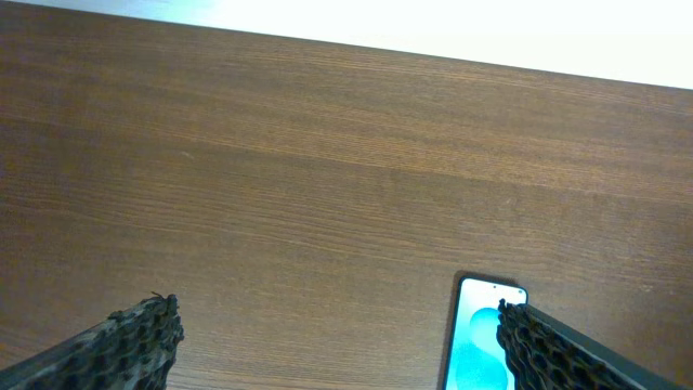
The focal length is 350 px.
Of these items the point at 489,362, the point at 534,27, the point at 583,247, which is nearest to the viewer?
the point at 489,362

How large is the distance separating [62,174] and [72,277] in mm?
120

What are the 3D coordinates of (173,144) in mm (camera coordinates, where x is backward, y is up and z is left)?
(-414, 60, 206)

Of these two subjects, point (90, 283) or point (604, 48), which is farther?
point (604, 48)

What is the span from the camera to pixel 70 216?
39.8cm

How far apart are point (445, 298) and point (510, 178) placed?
0.532 feet

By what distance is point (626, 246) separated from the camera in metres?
0.410

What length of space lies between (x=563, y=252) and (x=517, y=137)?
0.482 feet

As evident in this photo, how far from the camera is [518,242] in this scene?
40.7 centimetres

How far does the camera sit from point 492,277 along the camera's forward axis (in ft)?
1.311

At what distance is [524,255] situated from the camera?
0.405 metres

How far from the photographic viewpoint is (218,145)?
415 mm

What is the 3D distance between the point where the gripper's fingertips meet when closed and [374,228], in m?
0.312

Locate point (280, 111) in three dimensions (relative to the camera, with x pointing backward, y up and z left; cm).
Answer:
(-42.3, 10.2, 8.0)

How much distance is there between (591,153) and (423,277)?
0.848ft

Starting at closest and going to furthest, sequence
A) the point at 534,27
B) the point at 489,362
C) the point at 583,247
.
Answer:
the point at 489,362 → the point at 583,247 → the point at 534,27

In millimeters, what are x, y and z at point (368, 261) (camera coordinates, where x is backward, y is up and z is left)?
(-399, -75, -24)

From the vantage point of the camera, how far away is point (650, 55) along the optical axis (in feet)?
1.433

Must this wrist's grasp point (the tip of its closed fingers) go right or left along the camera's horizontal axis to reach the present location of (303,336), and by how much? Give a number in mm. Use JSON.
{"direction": "left", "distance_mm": 47}

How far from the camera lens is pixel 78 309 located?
0.382 metres

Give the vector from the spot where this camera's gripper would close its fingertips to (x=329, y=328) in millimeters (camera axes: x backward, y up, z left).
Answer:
(-291, -113, 19)

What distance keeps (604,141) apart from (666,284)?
180 millimetres

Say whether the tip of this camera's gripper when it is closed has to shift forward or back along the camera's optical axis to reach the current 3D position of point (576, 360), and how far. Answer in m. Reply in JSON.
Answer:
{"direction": "back", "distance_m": 0.025}

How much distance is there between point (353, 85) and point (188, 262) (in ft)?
0.929

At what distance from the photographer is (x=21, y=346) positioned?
1.230 feet

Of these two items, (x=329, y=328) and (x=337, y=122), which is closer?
(x=329, y=328)
